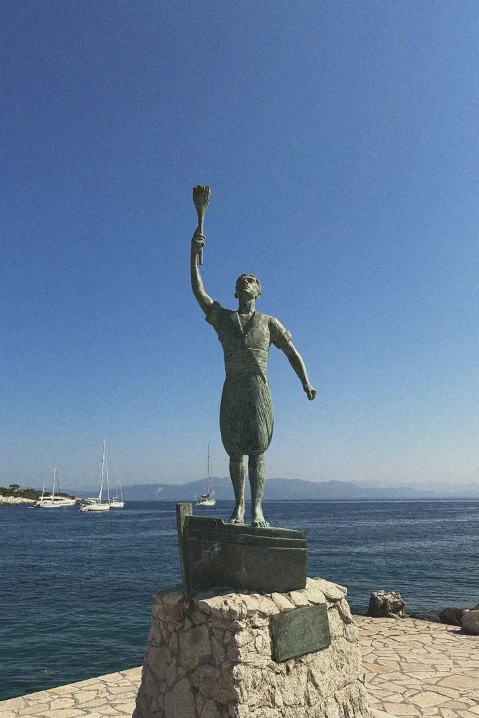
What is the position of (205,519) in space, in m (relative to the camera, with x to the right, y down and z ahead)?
(-0.29, 1.36, 4.42)

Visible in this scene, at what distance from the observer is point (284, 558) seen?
434 centimetres

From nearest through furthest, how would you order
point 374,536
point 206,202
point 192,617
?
point 192,617
point 206,202
point 374,536

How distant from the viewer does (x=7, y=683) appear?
28.6 ft

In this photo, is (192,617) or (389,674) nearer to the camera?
(192,617)

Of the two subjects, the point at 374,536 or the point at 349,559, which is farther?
the point at 374,536

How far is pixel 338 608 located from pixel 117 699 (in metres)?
3.37

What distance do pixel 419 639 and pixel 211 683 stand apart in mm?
6493

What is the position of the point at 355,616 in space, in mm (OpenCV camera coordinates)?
(2454, 5464, 11078)

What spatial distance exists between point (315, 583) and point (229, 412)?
173 cm

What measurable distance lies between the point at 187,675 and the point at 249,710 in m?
0.60

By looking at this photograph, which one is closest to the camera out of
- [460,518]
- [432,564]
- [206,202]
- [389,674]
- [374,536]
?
[206,202]

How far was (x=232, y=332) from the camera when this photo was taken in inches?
202

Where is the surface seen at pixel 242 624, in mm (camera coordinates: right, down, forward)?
(20, 1965, 3873)

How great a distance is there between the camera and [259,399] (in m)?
4.89

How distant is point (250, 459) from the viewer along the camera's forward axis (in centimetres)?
491

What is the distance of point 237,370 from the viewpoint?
16.5ft

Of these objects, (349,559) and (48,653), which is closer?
(48,653)

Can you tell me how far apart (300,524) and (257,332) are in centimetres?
5144

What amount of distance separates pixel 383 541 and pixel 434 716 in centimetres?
3126

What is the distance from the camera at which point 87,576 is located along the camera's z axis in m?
21.5

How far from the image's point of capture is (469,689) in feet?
20.5

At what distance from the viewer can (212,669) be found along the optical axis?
393 centimetres
